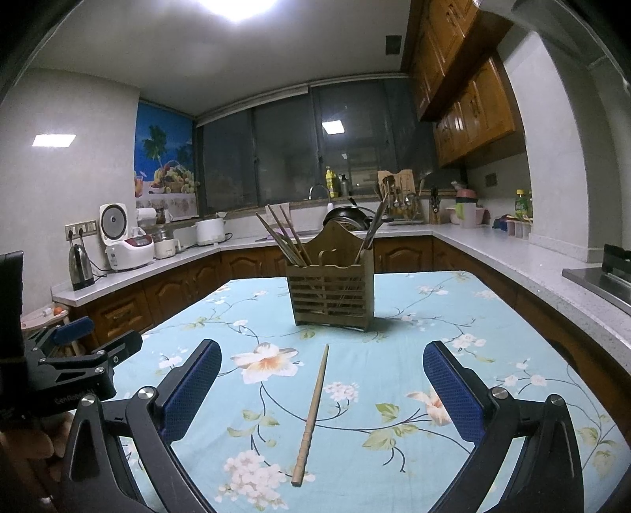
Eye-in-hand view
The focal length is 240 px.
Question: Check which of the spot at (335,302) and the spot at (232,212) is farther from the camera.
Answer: the spot at (232,212)

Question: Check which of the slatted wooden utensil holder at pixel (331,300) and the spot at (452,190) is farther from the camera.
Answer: the spot at (452,190)

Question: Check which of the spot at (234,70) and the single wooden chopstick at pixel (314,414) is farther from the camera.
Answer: the spot at (234,70)

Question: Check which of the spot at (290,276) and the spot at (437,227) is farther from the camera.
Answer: the spot at (437,227)

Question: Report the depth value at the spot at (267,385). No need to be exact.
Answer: 0.27m

